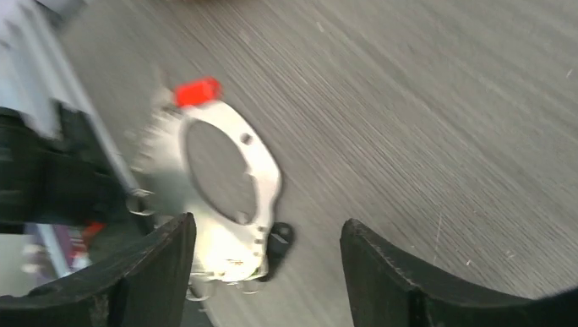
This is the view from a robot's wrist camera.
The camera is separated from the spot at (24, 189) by 0.25 m.
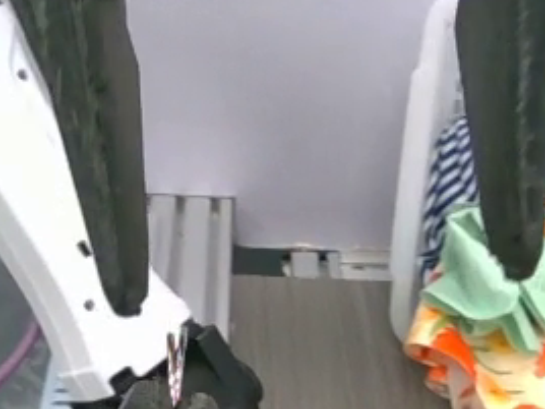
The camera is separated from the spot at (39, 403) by 0.58 m.
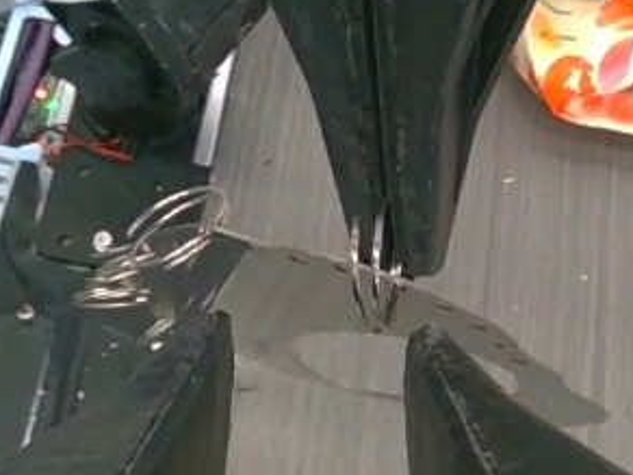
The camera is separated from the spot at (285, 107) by 0.54 m.
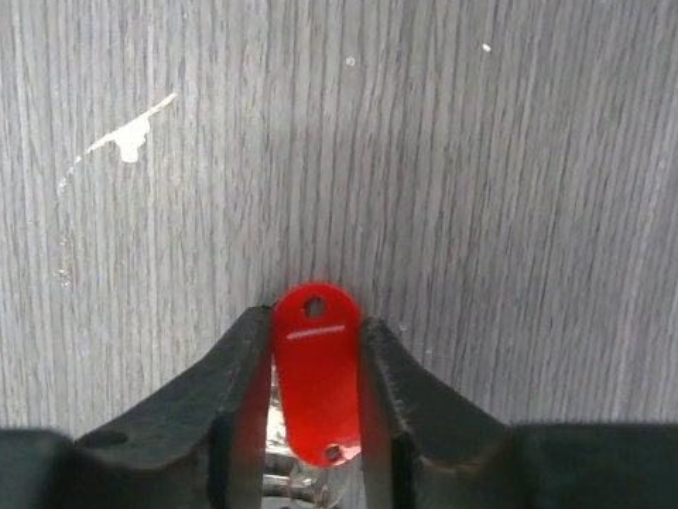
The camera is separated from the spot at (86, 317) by 0.15 m.
